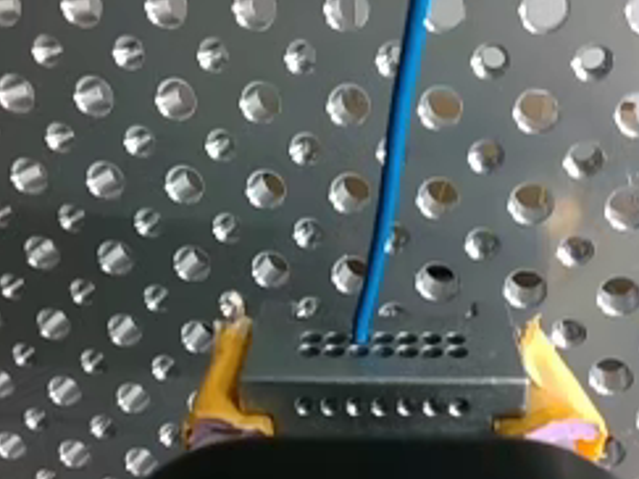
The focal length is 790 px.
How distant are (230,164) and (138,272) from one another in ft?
0.128

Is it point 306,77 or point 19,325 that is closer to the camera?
point 306,77

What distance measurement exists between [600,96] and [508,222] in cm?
3.3

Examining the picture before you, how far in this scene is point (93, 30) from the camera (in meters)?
0.181

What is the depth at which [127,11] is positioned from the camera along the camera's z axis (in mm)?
178

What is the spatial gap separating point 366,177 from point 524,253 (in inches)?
1.53

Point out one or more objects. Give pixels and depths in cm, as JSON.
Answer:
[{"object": "perforated table", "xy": [9, 167], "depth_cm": 19.9}, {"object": "connector", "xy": [385, 380], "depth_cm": 11.2}]

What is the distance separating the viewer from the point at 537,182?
0.167 m

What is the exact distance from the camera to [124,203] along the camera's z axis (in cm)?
19.5

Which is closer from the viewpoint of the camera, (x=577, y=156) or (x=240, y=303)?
(x=577, y=156)

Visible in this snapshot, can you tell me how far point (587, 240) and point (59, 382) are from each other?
0.143m

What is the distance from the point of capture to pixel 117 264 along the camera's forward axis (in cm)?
20.3

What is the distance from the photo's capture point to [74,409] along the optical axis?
0.726ft

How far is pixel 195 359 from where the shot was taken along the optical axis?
20.5 centimetres

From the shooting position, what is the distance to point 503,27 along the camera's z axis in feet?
0.517

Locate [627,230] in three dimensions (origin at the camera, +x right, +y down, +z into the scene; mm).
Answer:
(66, -2, 165)

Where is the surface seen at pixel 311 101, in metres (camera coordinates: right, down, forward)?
(-0.002, -0.030, 0.174)

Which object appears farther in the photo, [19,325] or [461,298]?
[19,325]
